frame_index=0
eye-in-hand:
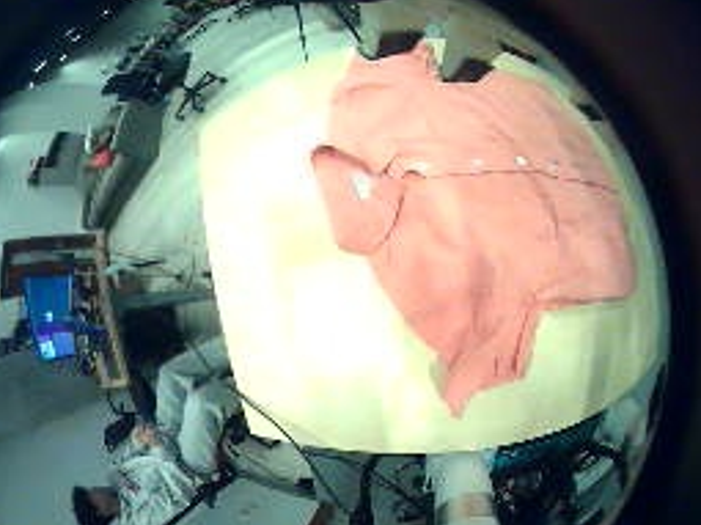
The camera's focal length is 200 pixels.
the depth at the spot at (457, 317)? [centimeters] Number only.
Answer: 25.8
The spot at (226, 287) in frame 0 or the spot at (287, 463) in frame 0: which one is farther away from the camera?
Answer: spot at (287, 463) in frame 0
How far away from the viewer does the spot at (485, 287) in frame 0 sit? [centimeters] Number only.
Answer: 24.0
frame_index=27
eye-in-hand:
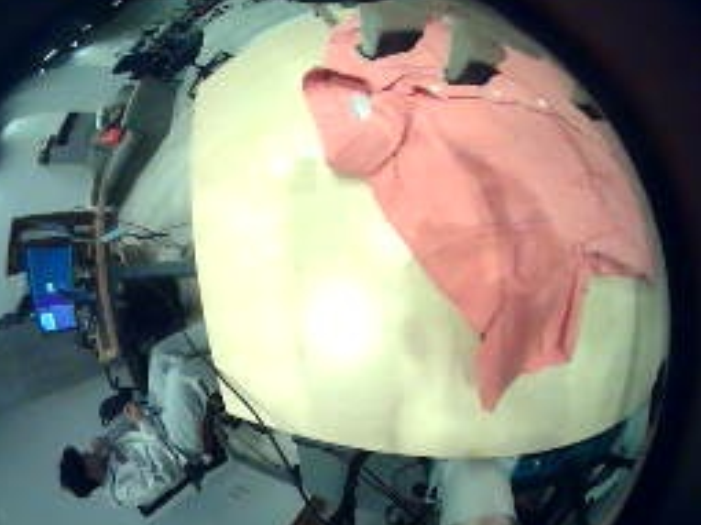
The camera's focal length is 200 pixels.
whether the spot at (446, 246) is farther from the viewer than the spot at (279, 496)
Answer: No.
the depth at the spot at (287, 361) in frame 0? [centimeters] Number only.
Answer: 30.3
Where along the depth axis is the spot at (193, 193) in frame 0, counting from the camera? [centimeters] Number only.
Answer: 147.3
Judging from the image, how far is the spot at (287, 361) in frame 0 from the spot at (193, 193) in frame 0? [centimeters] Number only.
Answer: 186.6
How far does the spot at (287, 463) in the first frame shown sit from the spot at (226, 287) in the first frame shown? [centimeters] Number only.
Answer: 162.1
